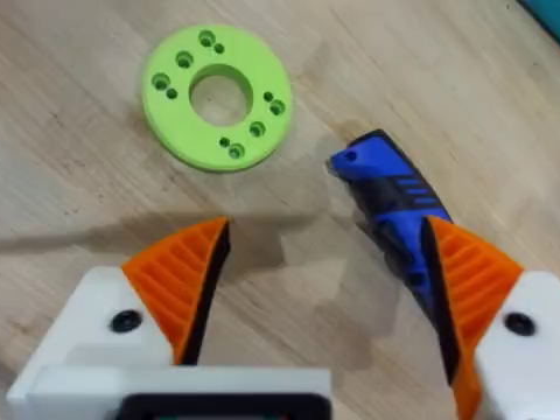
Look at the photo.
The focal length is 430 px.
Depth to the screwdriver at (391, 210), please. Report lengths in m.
0.271 m

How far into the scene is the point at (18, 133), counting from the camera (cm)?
24.7 cm

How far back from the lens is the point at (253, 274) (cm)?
28.0 cm

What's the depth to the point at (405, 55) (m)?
0.313 m

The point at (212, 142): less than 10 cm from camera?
no

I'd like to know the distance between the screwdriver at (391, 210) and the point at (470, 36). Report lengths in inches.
6.8 in

